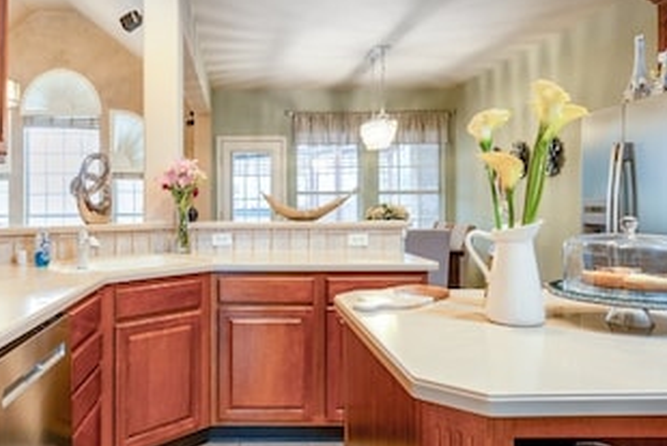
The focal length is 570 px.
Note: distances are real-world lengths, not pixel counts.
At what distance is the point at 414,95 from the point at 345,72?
1.55m

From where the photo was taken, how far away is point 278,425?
2.86 metres

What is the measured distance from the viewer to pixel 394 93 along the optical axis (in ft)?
26.9

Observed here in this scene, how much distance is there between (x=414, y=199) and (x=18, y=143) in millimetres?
5183

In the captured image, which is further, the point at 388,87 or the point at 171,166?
the point at 388,87

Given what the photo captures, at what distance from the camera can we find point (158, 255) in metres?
3.02

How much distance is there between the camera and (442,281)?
18.2 ft

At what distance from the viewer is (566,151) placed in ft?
18.1

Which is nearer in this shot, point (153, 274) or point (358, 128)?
point (153, 274)

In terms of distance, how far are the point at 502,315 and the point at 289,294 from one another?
5.09 ft

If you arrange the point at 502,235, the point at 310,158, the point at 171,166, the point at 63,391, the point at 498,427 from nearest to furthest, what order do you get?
the point at 498,427, the point at 502,235, the point at 63,391, the point at 171,166, the point at 310,158

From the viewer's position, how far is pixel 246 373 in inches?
110

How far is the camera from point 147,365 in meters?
2.44

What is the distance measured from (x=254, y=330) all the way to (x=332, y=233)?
88 centimetres

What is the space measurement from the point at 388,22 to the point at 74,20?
3.66 meters

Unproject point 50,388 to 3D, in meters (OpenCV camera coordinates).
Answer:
(-0.83, 0.48, 1.56)

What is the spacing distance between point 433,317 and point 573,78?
469cm

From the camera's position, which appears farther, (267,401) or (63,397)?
(267,401)

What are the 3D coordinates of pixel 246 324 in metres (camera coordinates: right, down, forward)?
(-0.45, 0.49, 2.77)

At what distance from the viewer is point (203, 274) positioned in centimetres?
269

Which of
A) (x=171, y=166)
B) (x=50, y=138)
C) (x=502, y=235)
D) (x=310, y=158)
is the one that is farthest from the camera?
(x=310, y=158)

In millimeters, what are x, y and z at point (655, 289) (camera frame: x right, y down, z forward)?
(624, 130, 1290)

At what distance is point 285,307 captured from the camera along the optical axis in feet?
9.21
